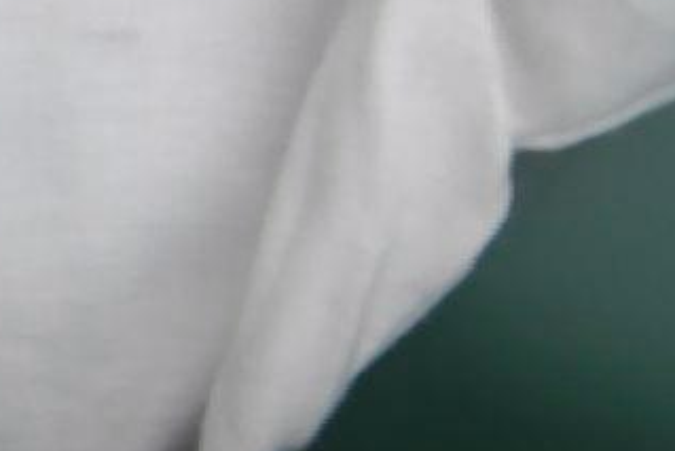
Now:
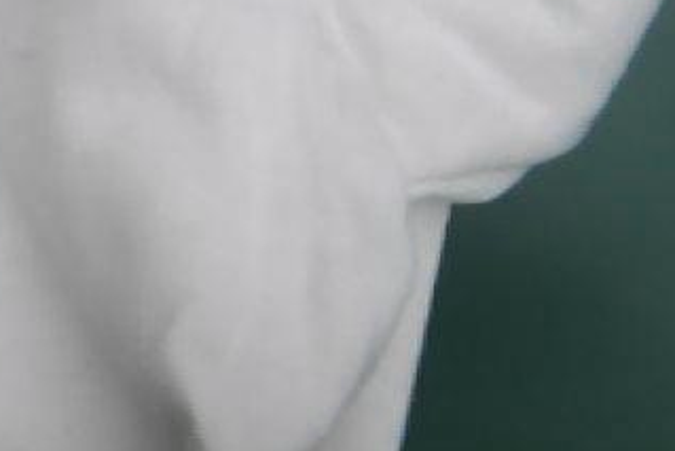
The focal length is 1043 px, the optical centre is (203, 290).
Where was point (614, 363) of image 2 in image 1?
out of view
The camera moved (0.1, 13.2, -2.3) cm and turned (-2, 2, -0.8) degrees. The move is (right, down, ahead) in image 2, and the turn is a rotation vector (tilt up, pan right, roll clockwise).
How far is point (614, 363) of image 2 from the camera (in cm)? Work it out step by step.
Same point in image 1: out of view, so can't triangulate
Depth: about 16.4 cm
